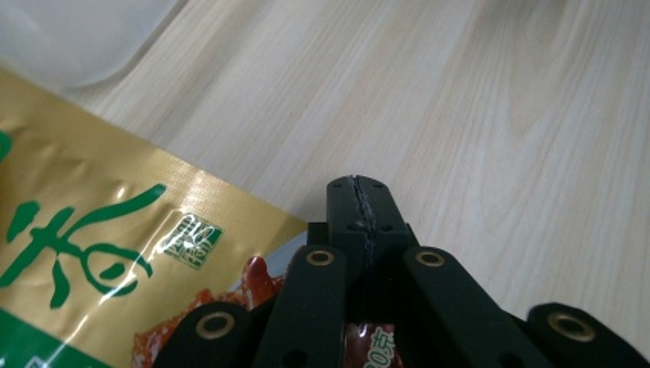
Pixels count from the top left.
Q1. depth from camera for the spot at (91,307)
(in inches)
A1. 3.7 in

Q2. Out of the spot at (210,289) and the spot at (405,190), which one is the farther away?
A2. the spot at (405,190)

Q3. Need to know if the spot at (114,298) is further from the camera than the spot at (166,121).
A3. nope

Q4. Distance of the spot at (232,69) from the lens in inches?
A4. 5.0 in

Q5. Tell me the distance from the viewpoint to the spot at (626,25). (in inches)
A5. 6.2 in

Q6. Measure the spot at (166,121) to the spot at (91,307), straight line. (in inches)
A6. 2.5 in

Q7. Distance between the spot at (210,289) and the spot at (114,298) please
(in inches)
A7. 1.1 in

